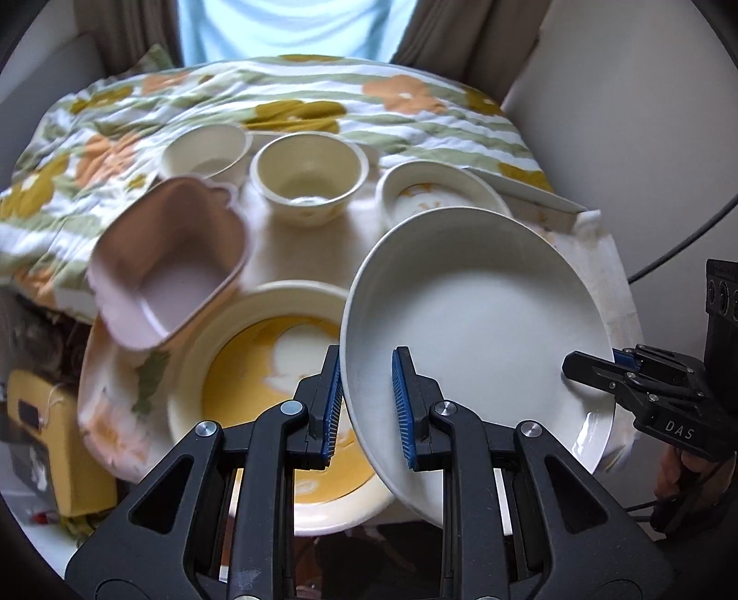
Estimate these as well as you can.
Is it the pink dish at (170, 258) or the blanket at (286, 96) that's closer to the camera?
the pink dish
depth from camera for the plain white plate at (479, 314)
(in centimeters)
15.0 cm
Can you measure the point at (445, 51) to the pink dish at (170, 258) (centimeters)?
134.8 cm
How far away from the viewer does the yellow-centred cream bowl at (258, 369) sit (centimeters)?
21.0 cm
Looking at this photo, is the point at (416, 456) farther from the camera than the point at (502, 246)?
nope
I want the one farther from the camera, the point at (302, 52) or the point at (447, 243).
the point at (302, 52)
